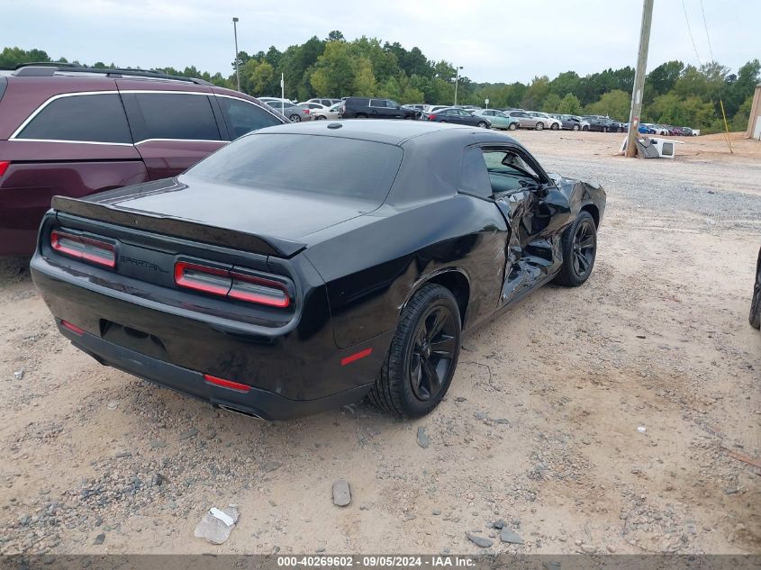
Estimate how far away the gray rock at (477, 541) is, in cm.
249.8
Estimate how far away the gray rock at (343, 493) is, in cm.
275.2
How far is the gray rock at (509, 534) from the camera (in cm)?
252.5
